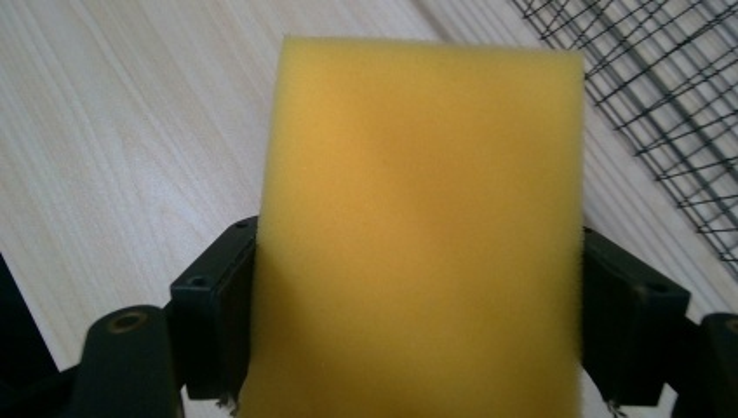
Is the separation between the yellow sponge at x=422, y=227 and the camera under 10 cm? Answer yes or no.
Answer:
Yes.
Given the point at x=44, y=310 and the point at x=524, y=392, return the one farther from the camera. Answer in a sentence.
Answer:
The more distant is the point at x=44, y=310.
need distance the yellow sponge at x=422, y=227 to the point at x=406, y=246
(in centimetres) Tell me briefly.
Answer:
Roughly 0.5 cm in a straight line.
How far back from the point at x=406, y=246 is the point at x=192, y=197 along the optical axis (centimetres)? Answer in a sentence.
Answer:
The point at x=192, y=197 sits 9.2 cm further back.
